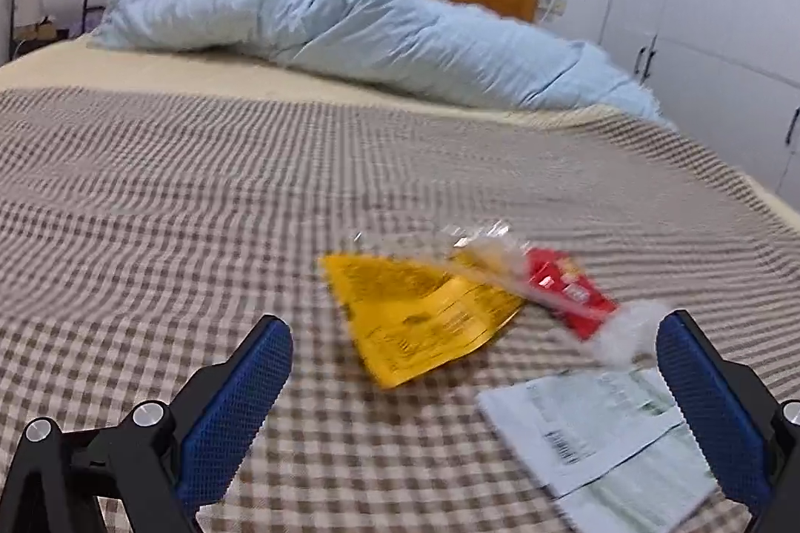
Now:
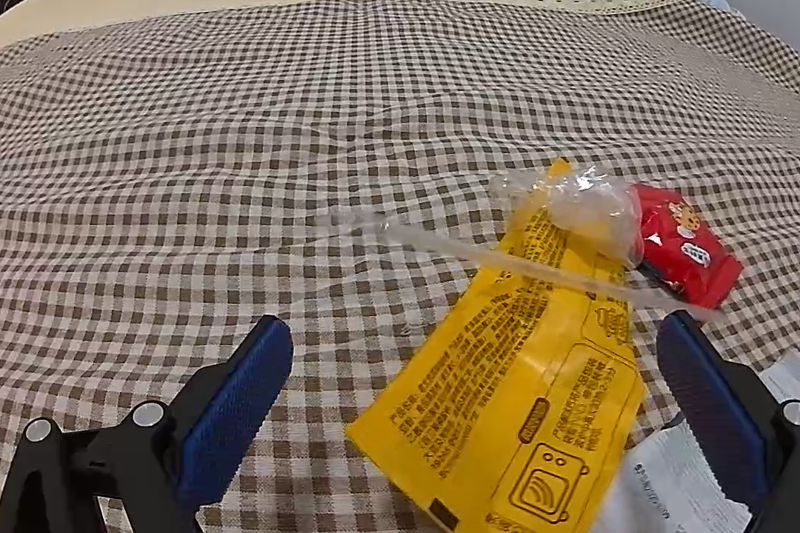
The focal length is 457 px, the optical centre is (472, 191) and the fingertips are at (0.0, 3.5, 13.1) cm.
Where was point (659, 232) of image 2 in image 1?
[547, 279]
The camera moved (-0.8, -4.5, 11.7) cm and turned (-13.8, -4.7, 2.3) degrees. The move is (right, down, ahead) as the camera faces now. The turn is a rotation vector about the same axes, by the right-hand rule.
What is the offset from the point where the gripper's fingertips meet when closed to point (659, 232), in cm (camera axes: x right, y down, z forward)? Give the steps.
In image 1: (547, 279)
Lens distortion: small
With the camera's turn undone = (547, 279) rotated by (13.8, 4.7, -2.3) degrees = (586, 165)
Disparity in x = 586 - 659 = -73 px
Pixels from centre = 586 - 472 = 114 px
Depth = (focal length · move right - pixels from centre · move ahead) / disparity = (457 · (-0.8) - 114 · 11.7) / (-73) = (-365.6 - 1333.8) / (-73) = -1699.4 / (-73) = 23.3 cm
Right of the camera ≈ 10.2 cm
Down from the camera ≈ 2.2 cm
Offset = (right, down, depth) - fingertips = (10.2, 2.2, 23.3) - (0.0, 3.5, 13.1) = (10.2, -1.3, 10.2) cm
Between the fingers? no
